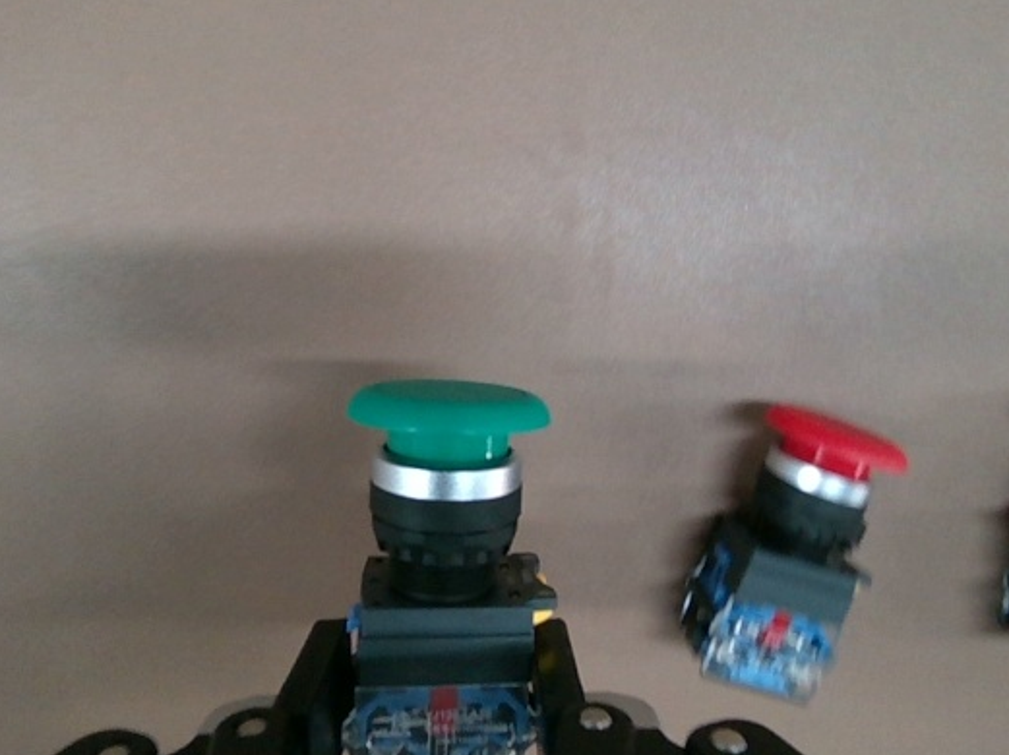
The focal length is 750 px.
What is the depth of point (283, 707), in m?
0.123
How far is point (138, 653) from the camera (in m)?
0.231
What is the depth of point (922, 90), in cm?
20.9
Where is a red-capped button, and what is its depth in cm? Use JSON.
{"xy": [843, 450], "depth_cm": 19.7}
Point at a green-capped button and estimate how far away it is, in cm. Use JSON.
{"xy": [442, 422], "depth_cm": 13.8}
